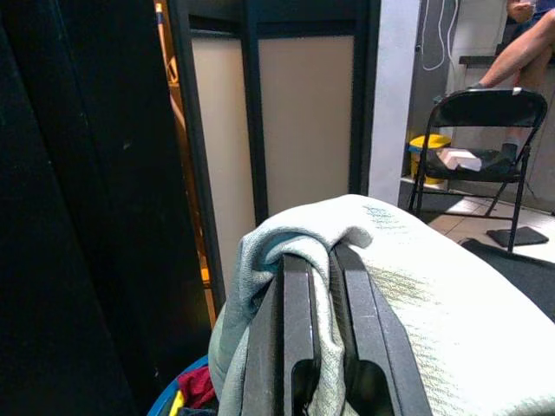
**How far off is the point at <198, 296> from whoever took this picture? Roughly is fine. Say it as you would aloud.**
fifty-three centimetres

**Report the depth value at the point at <350, 386>. Roughly is fine. Say it as you would aloud.**
seven centimetres

**in the picture how much farther away the point at <271, 153> is than the point at <447, 283>
Roughly is fine. Say it as you would aloud.**
ninety-six centimetres

**From the camera's point of view, which is nearer: the point at <280, 361> or the point at <88, 362>?**
the point at <280, 361>

**What's the distance from my viewpoint to the point at <102, 113>? Roughly is fine. Say it as you would aloud.**
thirty-six centimetres

